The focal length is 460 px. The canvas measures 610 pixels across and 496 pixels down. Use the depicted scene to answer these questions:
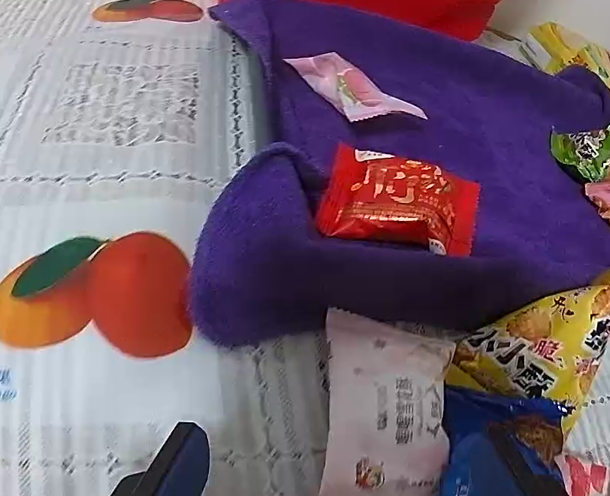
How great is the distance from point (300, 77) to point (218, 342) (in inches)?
6.74

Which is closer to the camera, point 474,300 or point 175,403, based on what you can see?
point 175,403

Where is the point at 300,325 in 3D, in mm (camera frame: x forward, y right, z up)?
(169, -2, -28)

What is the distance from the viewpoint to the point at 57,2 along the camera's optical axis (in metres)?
0.278

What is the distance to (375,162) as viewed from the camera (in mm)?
212

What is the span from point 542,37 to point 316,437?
18.25 inches

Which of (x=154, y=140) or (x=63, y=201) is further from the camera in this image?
(x=154, y=140)

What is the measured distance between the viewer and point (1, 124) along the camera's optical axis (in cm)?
19.7

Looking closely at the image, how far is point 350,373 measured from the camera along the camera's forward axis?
0.156 m

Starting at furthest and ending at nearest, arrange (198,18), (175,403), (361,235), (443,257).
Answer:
(198,18) > (361,235) > (443,257) > (175,403)

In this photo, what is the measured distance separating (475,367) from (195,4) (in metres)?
0.314

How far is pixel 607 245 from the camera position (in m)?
0.268

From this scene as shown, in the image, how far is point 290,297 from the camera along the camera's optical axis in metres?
0.157

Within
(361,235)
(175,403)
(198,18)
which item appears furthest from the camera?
(198,18)

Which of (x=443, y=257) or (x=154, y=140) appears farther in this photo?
(x=154, y=140)

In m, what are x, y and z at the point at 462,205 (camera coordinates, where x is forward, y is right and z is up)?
(0.207, 0.073, 0.021)

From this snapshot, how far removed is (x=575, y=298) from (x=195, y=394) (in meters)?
0.148

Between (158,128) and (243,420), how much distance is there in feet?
0.476

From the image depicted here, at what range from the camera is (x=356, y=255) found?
0.514 feet

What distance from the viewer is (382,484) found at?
5.36 inches

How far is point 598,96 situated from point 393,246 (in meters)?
0.311

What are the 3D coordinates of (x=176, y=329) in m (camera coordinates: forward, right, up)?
(0.160, -0.046, -0.028)

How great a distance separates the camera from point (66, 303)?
155mm
